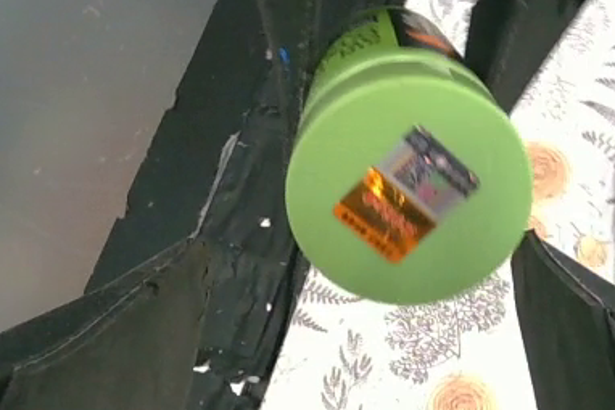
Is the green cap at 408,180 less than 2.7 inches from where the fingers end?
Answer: yes
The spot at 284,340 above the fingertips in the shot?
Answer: no
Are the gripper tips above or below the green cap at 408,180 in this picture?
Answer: below
